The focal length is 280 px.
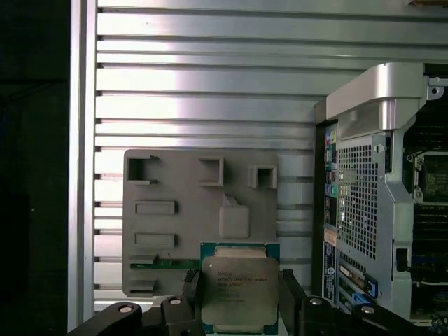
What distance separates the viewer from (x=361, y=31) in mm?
398

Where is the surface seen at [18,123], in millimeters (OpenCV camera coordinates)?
(-890, -213, 1193)

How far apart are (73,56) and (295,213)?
386 millimetres

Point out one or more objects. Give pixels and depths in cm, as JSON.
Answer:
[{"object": "thin green strip", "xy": [165, 263], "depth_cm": 37.6}, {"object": "cpu", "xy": [238, 289], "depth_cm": 15.1}]

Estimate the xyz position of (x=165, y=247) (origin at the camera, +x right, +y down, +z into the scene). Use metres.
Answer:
(-0.078, 0.103, 0.379)

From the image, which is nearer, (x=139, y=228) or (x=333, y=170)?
(x=333, y=170)

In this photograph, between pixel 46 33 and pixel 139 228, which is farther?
pixel 46 33

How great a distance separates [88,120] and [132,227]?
0.163 meters

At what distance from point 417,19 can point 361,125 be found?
0.250 metres

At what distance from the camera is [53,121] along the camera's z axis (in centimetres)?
119.2

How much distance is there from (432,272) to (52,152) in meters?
1.331

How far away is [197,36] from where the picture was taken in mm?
393

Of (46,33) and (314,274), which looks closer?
(314,274)

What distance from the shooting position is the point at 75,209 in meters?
0.391

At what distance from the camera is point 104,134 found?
39.6 centimetres

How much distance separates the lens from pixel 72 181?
39.1cm

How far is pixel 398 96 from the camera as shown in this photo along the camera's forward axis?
230 millimetres

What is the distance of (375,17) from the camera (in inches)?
15.69
